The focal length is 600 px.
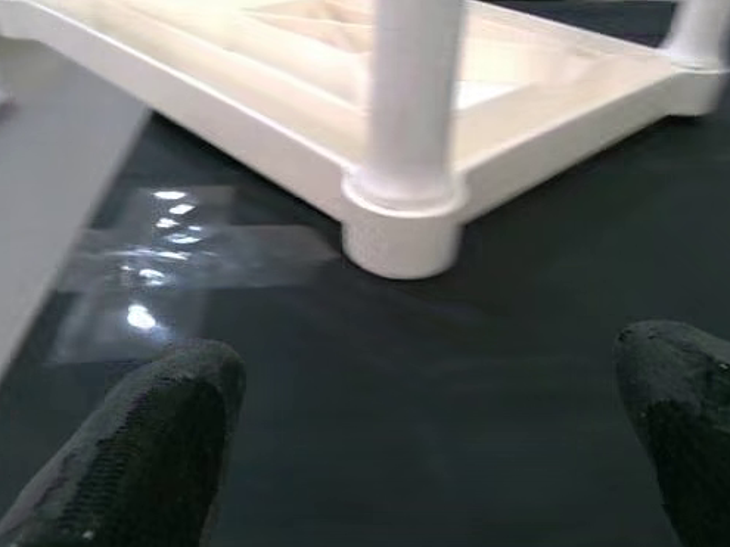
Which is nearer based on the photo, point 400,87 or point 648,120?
point 400,87

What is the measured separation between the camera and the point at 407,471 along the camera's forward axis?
213mm

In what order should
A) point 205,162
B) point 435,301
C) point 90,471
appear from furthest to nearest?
point 205,162, point 435,301, point 90,471

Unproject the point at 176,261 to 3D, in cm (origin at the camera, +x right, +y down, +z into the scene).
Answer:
(-9.9, -0.6, 32.4)

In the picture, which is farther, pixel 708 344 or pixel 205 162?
pixel 205 162

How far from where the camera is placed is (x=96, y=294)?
302mm

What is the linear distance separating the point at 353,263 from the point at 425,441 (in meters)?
0.120

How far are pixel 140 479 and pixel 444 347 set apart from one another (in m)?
0.211

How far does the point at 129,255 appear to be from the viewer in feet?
1.080

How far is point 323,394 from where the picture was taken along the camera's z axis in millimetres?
246

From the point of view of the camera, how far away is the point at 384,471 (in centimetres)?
21.3

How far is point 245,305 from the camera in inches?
11.58

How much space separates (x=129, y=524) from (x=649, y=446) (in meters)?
0.071

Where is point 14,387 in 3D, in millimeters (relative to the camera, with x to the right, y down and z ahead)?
(-140, 46, 248)

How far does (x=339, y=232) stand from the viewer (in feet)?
1.117

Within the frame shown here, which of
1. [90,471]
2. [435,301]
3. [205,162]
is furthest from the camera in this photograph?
[205,162]

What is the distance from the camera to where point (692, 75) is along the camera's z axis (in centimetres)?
44.1

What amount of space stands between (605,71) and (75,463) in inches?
18.62

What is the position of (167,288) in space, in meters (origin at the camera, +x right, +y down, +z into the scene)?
(-0.098, 0.008, 0.306)

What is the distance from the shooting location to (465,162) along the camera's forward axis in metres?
0.314

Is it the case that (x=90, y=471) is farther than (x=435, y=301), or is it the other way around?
(x=435, y=301)

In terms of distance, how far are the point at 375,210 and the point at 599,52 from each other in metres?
0.282

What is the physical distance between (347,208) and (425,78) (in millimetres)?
74
